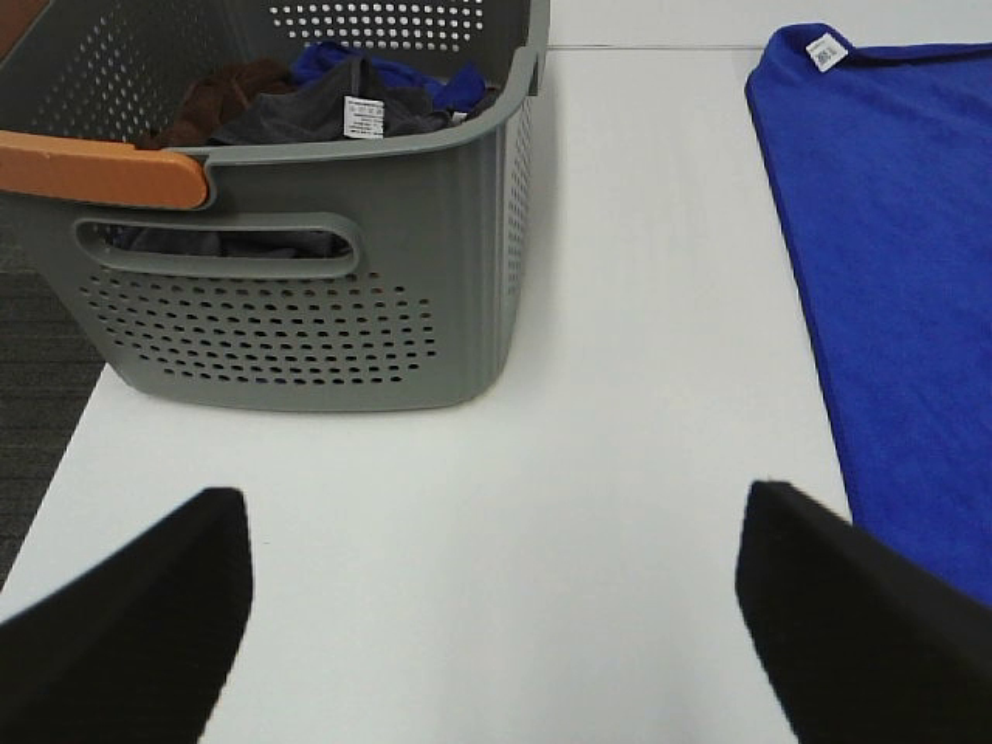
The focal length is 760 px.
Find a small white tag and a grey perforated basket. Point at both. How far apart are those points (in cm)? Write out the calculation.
Small white tag: at (363, 115), depth: about 50.4 cm
Grey perforated basket: at (400, 324), depth: about 36.9 cm
Offset in the image plane: about 14.5 cm
Depth offset = 50.4 - 36.9 = 13.5 cm
Distance = sqrt(offset in the image plane^2 + depth offset^2) = sqrt(14.5^2 + 13.5^2) = 19.8 cm
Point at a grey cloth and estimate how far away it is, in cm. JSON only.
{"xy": [307, 115], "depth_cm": 50.7}
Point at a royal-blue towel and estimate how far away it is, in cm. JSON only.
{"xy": [876, 143], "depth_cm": 58.7}
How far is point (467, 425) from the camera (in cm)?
43.0
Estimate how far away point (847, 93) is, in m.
0.633
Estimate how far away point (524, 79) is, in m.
0.308
